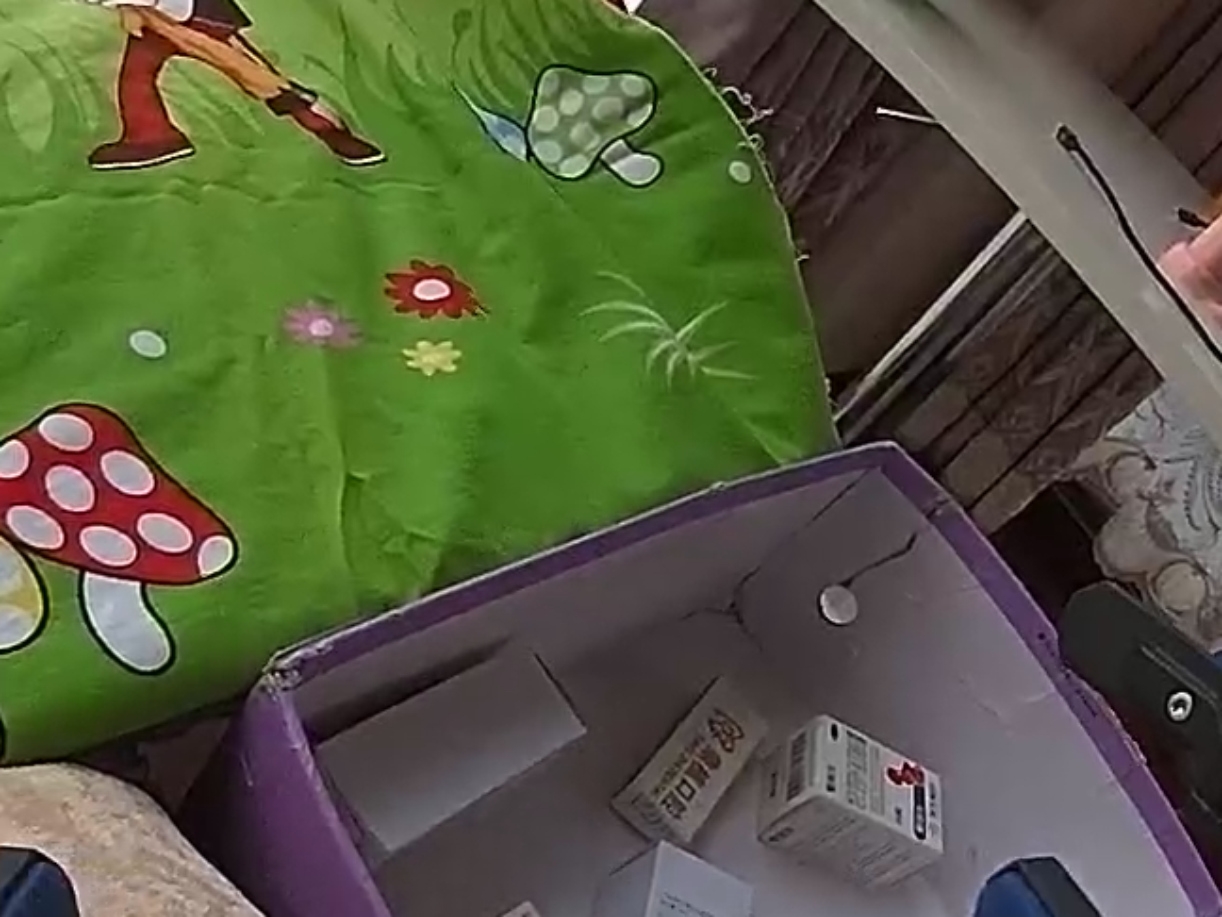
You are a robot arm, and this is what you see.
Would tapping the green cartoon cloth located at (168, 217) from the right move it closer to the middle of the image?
no
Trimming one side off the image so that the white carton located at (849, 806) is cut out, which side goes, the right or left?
right
